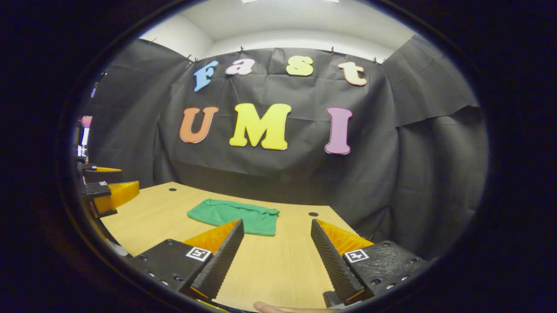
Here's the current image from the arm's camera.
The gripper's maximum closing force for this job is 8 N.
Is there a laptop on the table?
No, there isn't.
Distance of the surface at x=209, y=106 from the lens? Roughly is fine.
802 mm
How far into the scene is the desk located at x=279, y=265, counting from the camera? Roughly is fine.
277 mm
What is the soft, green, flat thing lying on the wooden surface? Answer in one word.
Cloth
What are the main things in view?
Gripper jaws, green cloth, table, black curtain, colourful letters
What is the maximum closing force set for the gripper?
The maximum closing force is 8 N.
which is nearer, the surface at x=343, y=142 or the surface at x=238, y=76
the surface at x=343, y=142
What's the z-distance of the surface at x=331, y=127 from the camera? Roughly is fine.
710 mm
